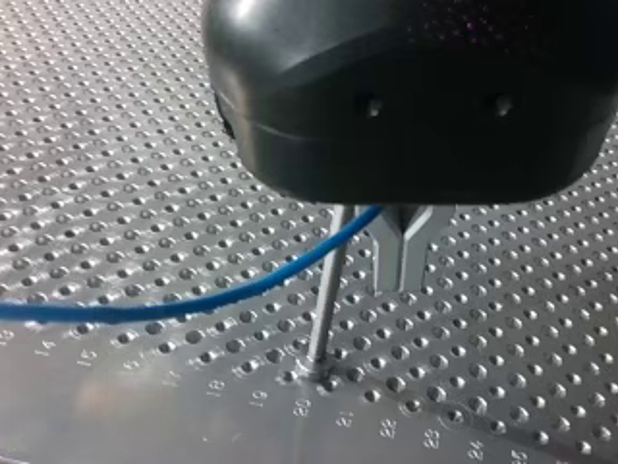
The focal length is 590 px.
Measure how far the surface at (182, 339) and the surface at (80, 372) are from each other. Give it in mm.
Answer:
46
The surface at (489, 238) and the surface at (182, 339): which one is nearer to the camera?
Answer:
surface at (182, 339)
Can you tell how far the surface at (155, 45) is from the camera in mm?
Answer:
535
Give an estimate of the distance between the surface at (6, 358) and the surface at (489, 238). Give it in mm.
Answer:
276
How far back from the lens is the surface at (6, 358) in mm?
Answer:
270
